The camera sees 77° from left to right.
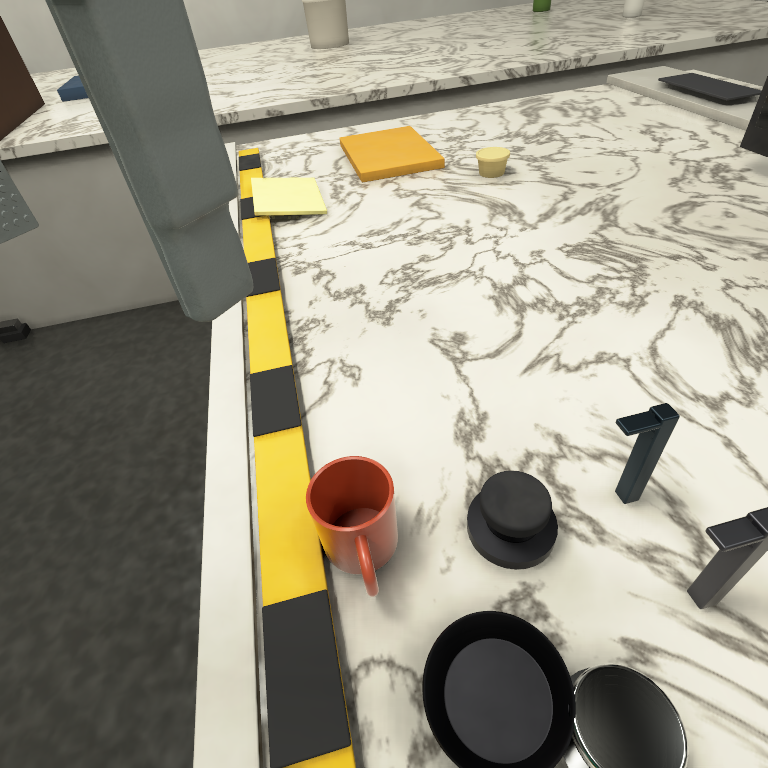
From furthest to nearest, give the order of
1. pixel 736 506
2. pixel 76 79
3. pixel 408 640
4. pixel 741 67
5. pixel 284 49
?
pixel 284 49, pixel 76 79, pixel 741 67, pixel 736 506, pixel 408 640

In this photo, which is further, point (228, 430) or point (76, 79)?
point (76, 79)

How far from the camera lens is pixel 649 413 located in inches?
16.55

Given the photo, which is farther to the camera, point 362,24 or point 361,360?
point 362,24

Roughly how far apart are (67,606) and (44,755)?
0.330 metres

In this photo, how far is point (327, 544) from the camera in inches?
17.19

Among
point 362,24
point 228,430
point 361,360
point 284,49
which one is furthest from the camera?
point 362,24

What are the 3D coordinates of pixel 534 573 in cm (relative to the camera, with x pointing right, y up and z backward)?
(14.2, -17.9, -45.2)

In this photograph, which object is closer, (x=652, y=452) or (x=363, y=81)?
(x=652, y=452)

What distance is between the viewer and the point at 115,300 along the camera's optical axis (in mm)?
2249

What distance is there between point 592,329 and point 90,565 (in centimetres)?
140.9

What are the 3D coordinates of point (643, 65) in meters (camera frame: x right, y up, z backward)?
(1.149, 1.410, -2.120)

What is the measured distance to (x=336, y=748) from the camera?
35.0cm

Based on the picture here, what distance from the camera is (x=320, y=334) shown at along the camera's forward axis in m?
0.758

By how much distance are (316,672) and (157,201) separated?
0.391 m

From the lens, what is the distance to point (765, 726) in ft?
1.164

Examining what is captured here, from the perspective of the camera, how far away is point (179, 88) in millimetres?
101

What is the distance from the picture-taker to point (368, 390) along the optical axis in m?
0.655

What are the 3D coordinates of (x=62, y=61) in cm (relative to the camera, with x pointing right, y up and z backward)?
(-222.9, 223.6, -332.0)

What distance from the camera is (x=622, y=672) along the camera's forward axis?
35.1cm

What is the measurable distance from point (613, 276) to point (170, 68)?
32.87 inches

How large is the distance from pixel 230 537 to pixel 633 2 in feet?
10.959

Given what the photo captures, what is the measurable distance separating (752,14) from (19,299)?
3.733 m
